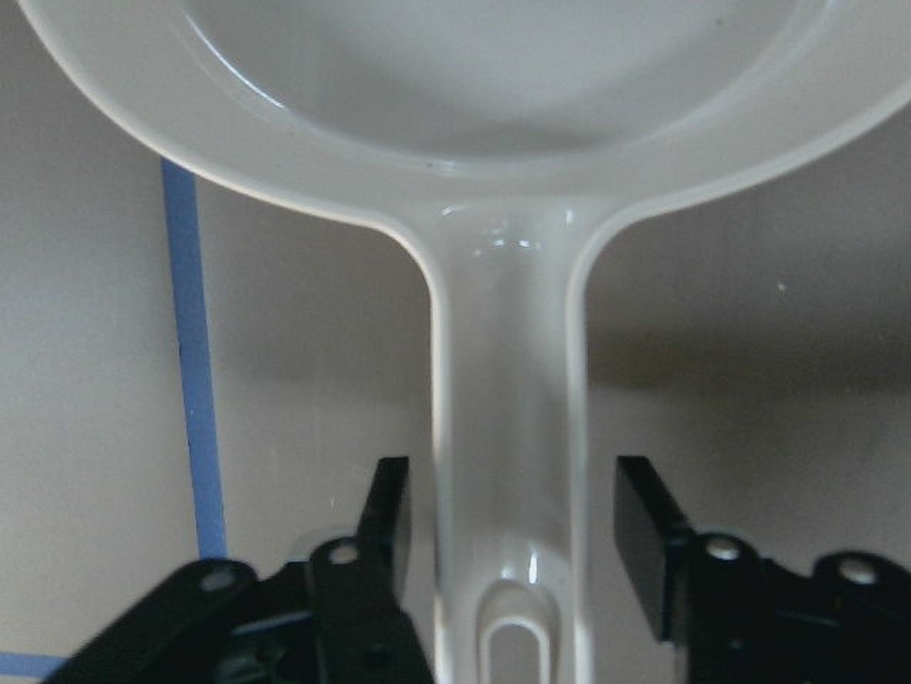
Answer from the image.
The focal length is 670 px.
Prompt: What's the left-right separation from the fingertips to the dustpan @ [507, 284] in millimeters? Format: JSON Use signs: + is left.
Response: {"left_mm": 2}

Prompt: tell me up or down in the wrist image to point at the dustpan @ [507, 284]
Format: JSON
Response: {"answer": "up"}

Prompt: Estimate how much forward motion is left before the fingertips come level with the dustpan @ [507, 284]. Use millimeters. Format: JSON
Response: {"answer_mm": 12}

